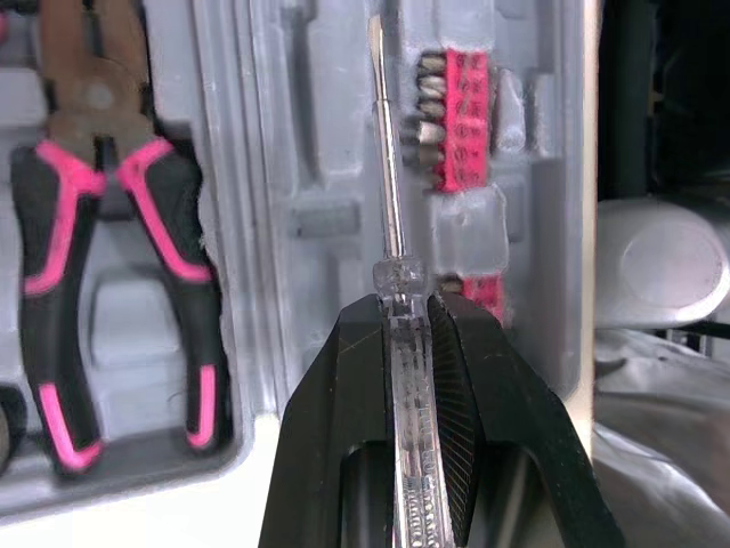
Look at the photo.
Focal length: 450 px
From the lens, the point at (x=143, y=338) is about 5.6 inches away.
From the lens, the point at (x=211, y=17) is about 5.1 inches away.
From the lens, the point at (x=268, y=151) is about 5.5 inches away.
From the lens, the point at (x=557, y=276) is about 7.0 inches away.
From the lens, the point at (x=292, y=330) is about 5.8 inches away.
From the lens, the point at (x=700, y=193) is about 12.0 inches away.
